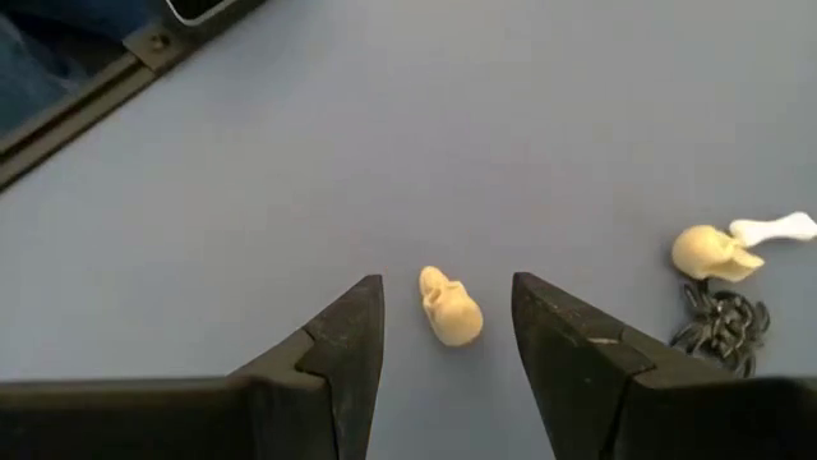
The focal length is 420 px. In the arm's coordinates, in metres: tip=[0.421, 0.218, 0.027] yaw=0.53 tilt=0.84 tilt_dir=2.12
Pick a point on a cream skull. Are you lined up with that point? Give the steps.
Cream skull: pixel (449, 307)
Where the gripper would land if lowered straight down: (445, 309)
Error right in the image: about 0.001 m
Error up in the image: about 0.000 m
Image right, in the arm's axes = (cos(yaw), sin(yaw)) = (cos(0.53), sin(0.53)) = (0.863, 0.506)
Image up, in the arm's axes = (-sin(yaw), cos(yaw)) = (-0.506, 0.863)
Move = error right * image right + error up * image up = 0.001 * (0.863, 0.506) + 0.000 * (-0.506, 0.863) = (0.001, 0.001) m
New position = tip + move = (0.421, 0.218) + (0.001, 0.001) = (0.422, 0.219) m
Distance to move = sqrt(0.001^2 + 0.001^2) = 0.001 m
Lined up (within 0.02 m)? 0.001 < 0.02, so yes
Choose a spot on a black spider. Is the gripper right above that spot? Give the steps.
Black spider: pixel (721, 318)
Where the gripper would land if lowered straight down: (445, 309)
Error right in the image: about 0.084 m
Error up in the image: about -0.001 m
Image right, in the arm's axes = (cos(yaw), sin(yaw)) = (cos(0.53), sin(0.53)) = (0.863, 0.506)
Image up, in the arm's axes = (-sin(yaw), cos(yaw)) = (-0.506, 0.863)
Move = error right * image right + error up * image up = 0.084 * (0.863, 0.506) + (-0.001) * (-0.506, 0.863) = (0.073, 0.042) m
New position = tip + move = (0.421, 0.218) + (0.073, 0.042) = (0.494, 0.260) m
Distance to move = sqrt(0.073^2 + 0.042^2) = 0.084 m
Lined up (within 0.02 m)? 0.084 >= 0.02, so no
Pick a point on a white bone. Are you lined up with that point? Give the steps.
White bone: pixel (776, 230)
Where the gripper would land if lowered straight down: (445, 309)
Error right in the image: about 0.110 m
Error up in the image: about 0.028 m
Image right, in the arm's axes = (cos(yaw), sin(yaw)) = (cos(0.53), sin(0.53)) = (0.863, 0.506)
Image up, in the arm's axes = (-sin(yaw), cos(yaw)) = (-0.506, 0.863)
Move = error right * image right + error up * image up = 0.110 * (0.863, 0.506) + 0.028 * (-0.506, 0.863) = (0.081, 0.080) m
New position = tip + move = (0.421, 0.218) + (0.081, 0.080) = (0.502, 0.298) m
Distance to move = sqrt(0.081^2 + 0.080^2) = 0.114 m
Lined up (within 0.02 m)? 0.114 >= 0.02, so no
